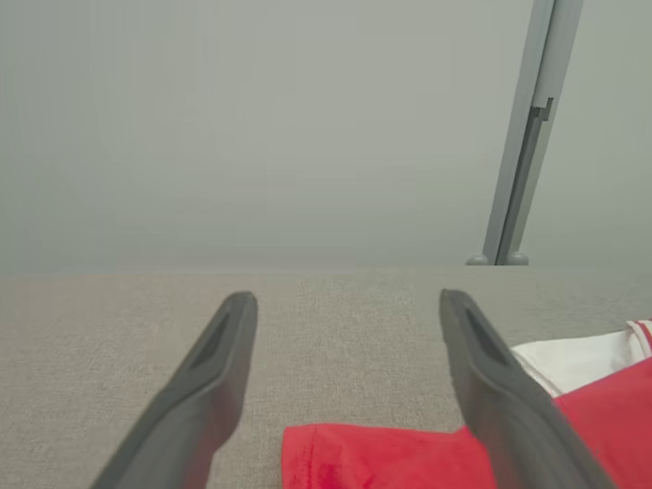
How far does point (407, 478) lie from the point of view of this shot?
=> 20.4 cm.
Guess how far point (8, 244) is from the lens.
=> 69.4 cm.
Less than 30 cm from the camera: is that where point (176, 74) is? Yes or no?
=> No.
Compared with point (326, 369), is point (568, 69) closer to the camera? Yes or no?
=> No.
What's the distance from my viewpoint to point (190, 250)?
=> 72.4 cm.
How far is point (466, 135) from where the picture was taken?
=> 67.6 cm.
